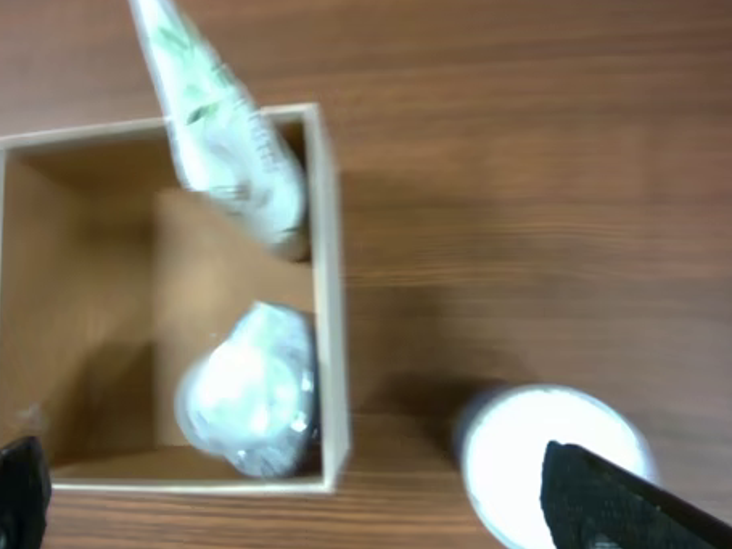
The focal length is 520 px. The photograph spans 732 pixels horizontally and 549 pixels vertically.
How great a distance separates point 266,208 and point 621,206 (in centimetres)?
24.4

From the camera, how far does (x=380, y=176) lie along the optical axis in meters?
0.360

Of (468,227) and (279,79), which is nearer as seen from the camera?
(468,227)

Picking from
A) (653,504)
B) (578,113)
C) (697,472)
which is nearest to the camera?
(653,504)

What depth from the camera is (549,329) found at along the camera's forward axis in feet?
1.115

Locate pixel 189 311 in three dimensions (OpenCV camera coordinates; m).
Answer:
(-0.124, 0.026, 0.353)

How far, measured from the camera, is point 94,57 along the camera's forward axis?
38.7cm

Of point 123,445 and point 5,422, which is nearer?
point 5,422

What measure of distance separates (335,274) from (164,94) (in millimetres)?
178

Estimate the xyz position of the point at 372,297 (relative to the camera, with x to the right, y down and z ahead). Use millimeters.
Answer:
(3, 15, 349)

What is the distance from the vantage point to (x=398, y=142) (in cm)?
36.2

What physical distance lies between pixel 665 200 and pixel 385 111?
186 millimetres

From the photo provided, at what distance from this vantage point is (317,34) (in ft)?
1.238

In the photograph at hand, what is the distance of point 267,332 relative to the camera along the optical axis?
0.601 ft

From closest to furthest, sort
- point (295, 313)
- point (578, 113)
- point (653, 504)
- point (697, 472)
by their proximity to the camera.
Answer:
1. point (653, 504)
2. point (295, 313)
3. point (697, 472)
4. point (578, 113)

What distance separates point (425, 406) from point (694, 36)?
11.64 inches

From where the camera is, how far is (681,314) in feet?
1.105

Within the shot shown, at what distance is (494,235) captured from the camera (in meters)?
0.350

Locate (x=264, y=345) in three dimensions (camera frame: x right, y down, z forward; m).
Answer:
(-0.036, 0.025, 0.183)

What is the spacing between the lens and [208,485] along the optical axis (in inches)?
9.38

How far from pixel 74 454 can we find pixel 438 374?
24.3cm

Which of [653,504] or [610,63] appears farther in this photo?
[610,63]

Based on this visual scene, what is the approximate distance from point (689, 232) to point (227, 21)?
347 mm
